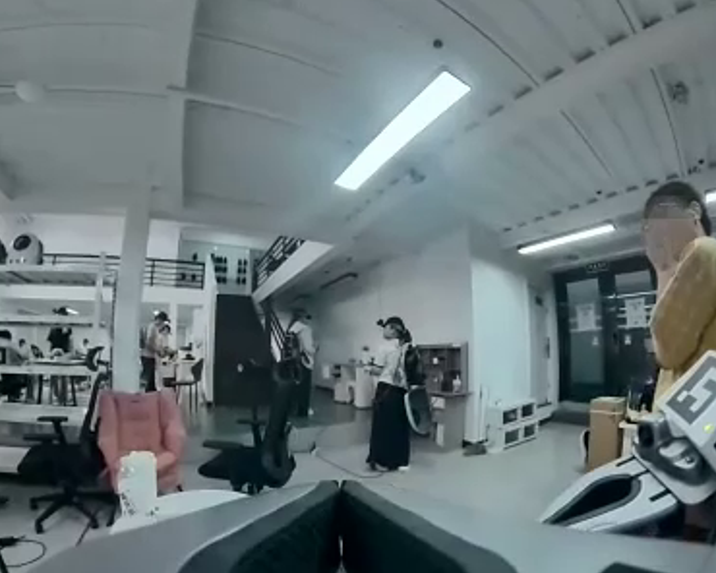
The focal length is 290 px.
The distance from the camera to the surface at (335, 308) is 542.4 cm.
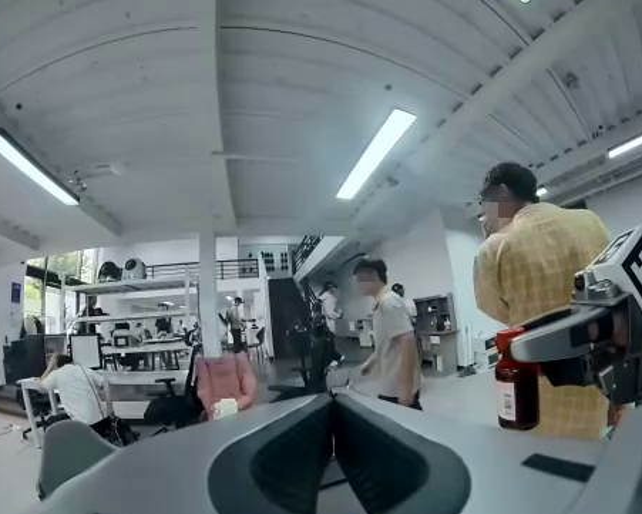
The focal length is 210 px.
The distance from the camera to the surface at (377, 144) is 160.2 cm.
